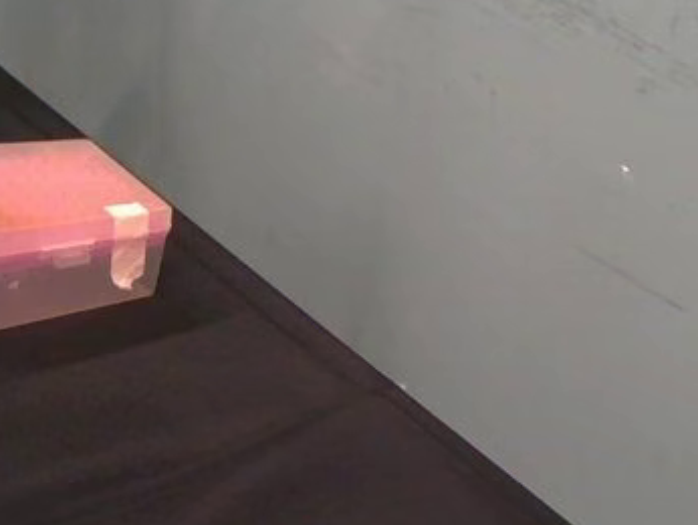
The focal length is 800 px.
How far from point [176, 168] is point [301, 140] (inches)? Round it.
Roughly 10 inches.
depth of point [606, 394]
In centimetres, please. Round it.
It's 75 centimetres away.
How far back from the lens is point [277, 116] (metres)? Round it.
About 0.97 metres.
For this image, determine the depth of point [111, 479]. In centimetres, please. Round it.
Around 33 centimetres.
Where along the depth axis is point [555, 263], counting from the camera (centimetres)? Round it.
Roughly 76 centimetres.
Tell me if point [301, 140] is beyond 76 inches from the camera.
No
